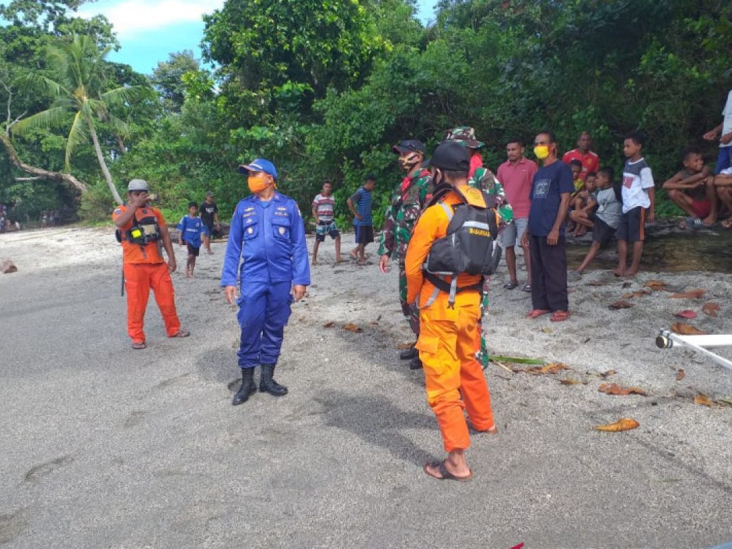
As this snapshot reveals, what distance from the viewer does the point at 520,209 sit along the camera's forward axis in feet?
21.6

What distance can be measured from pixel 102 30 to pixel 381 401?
39758 millimetres

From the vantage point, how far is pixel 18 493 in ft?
11.0

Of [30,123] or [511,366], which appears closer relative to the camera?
[511,366]

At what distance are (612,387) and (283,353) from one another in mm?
3128

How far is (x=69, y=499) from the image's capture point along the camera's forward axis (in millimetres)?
3231

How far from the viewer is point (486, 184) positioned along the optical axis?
4.13 meters

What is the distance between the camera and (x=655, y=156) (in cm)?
967

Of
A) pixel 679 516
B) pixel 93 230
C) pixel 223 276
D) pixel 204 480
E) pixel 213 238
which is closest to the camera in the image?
pixel 679 516

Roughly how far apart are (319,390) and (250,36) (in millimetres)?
15277

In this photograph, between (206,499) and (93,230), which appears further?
(93,230)

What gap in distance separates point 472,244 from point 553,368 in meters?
2.04

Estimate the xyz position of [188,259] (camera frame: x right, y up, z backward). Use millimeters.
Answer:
(-3497, 290, -10943)

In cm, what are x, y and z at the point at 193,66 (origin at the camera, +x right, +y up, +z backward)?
(-1320, 1585, -4246)

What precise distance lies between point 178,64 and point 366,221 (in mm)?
37894

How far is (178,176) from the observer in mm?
27932

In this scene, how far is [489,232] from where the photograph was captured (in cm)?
314

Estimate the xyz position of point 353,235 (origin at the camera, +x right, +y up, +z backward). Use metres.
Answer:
(-0.33, 1.05, -14.81)

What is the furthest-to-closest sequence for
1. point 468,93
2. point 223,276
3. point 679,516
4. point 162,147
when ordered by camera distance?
1. point 162,147
2. point 468,93
3. point 223,276
4. point 679,516

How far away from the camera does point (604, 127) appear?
387 inches

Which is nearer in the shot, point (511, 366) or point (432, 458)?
point (432, 458)

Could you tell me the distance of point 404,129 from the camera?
1409 cm

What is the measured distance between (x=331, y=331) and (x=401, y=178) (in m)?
8.04
